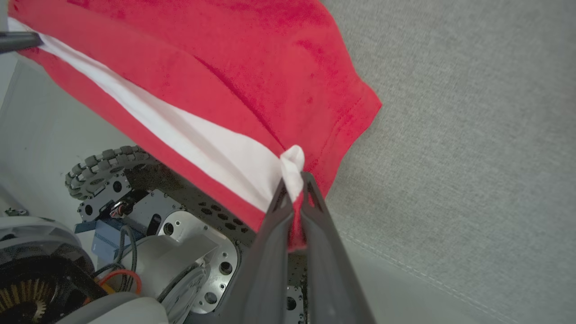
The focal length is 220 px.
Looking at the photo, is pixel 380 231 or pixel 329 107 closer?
pixel 329 107

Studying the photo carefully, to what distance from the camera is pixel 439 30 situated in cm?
14.0

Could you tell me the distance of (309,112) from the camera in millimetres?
145

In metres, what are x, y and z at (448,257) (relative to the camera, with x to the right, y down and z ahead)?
(0.116, 0.069, 0.156)

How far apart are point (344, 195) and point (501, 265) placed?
117mm

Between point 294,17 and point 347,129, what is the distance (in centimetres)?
8.0

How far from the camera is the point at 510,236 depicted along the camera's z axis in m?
0.144

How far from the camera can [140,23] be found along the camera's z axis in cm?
15.9

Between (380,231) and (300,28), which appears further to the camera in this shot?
(380,231)

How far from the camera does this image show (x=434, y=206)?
6.02 inches

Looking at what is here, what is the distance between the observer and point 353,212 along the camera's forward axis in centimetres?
16.8

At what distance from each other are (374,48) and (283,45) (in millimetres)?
62

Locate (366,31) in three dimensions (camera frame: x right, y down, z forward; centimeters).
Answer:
(5.5, -8.8, 15.0)

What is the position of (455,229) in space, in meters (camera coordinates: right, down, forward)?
(0.117, 0.047, 0.152)

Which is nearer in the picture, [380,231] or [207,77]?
[207,77]

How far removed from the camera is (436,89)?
0.471ft

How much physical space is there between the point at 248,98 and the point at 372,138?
0.090 meters

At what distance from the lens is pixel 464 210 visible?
0.488 feet

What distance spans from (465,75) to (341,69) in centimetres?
8.0

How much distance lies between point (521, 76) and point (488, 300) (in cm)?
15.6

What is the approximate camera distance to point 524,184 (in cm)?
13.9
